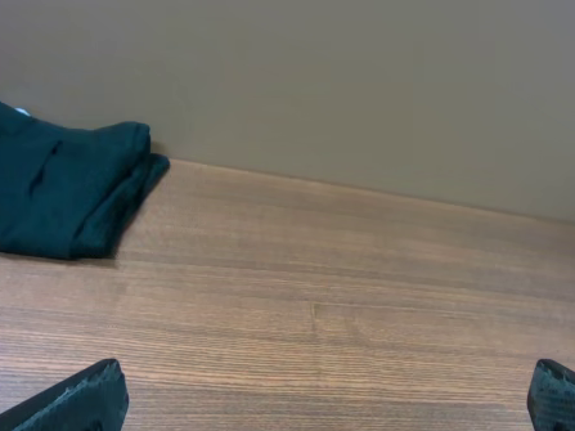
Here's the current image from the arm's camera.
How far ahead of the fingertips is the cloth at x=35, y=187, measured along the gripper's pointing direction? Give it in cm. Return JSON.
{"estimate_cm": 31.2}
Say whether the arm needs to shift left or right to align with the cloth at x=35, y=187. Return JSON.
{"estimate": "left"}
